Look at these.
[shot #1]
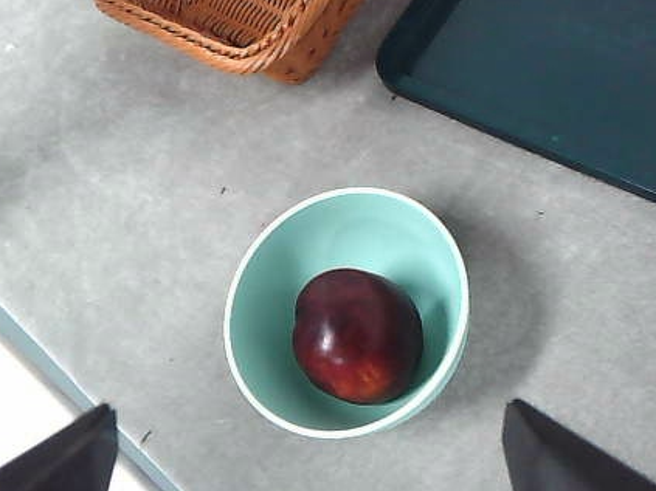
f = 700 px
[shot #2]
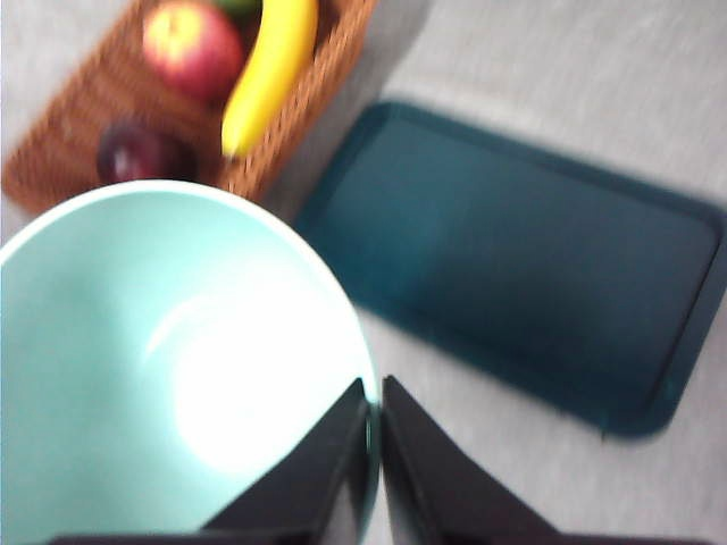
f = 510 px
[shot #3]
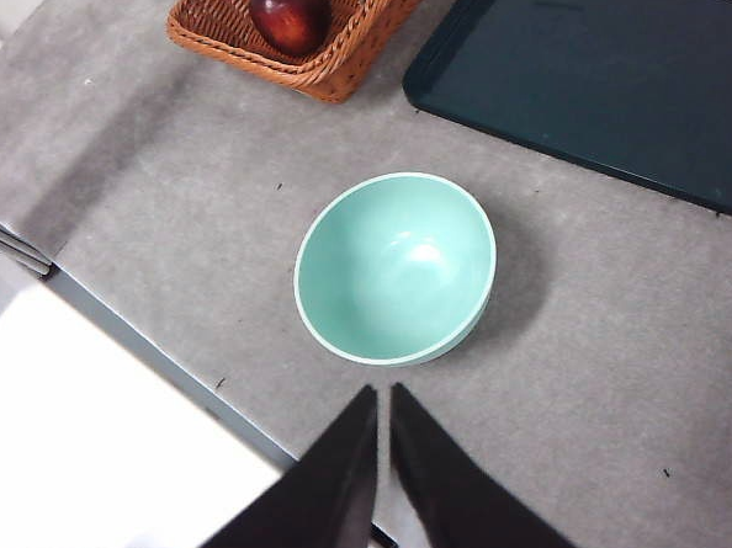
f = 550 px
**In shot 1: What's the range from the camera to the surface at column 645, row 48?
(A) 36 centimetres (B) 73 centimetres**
(A) 36 centimetres

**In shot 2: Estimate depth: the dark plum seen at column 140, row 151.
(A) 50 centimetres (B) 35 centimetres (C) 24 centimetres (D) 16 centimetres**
(B) 35 centimetres

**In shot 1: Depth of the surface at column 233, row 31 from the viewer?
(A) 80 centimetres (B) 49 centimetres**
(B) 49 centimetres

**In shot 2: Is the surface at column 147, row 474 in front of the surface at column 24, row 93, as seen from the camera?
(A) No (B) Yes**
(B) Yes

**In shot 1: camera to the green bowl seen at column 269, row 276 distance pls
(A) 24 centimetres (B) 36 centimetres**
(B) 36 centimetres

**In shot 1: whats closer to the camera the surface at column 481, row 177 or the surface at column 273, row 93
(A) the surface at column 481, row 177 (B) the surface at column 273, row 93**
(A) the surface at column 481, row 177

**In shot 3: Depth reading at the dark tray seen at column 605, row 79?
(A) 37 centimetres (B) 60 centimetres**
(A) 37 centimetres

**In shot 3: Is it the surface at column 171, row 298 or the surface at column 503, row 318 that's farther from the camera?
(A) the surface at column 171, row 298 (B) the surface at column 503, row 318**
(A) the surface at column 171, row 298

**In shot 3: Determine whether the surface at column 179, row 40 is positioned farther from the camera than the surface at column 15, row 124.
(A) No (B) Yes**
(A) No

